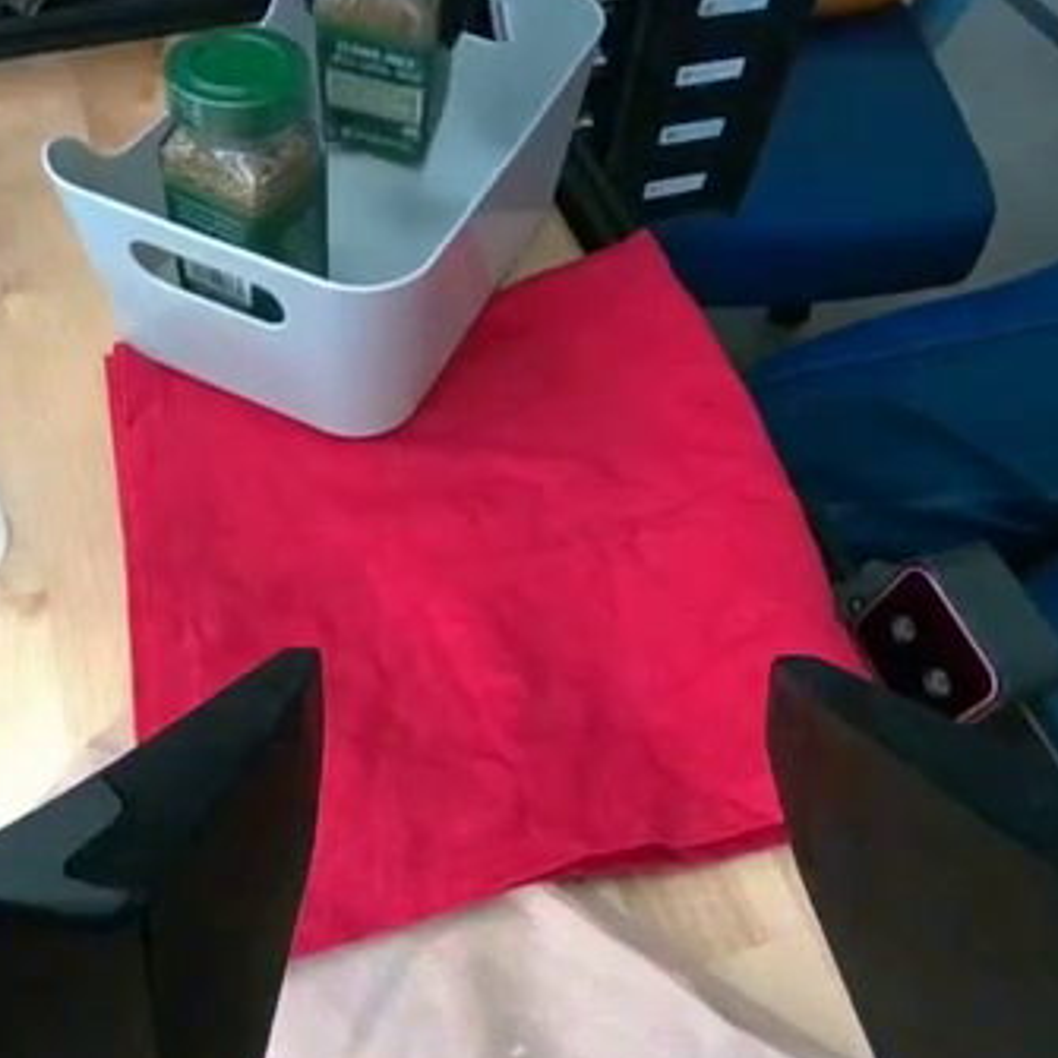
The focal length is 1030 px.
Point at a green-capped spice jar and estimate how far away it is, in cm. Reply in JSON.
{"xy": [244, 159], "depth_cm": 31.6}
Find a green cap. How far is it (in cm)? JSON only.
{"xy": [238, 71], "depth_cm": 30.7}
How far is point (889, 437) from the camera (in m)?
0.716
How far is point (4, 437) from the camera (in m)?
0.368
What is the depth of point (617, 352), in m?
0.384
